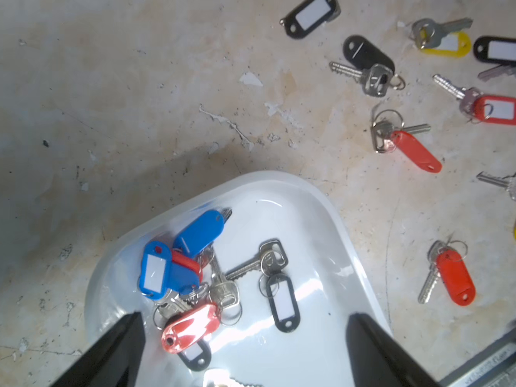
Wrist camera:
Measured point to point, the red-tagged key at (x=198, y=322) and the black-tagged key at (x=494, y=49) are 342 mm apart.
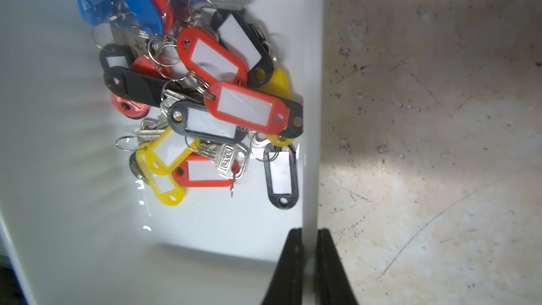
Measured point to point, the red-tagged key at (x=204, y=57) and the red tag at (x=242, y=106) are 35 mm apart.
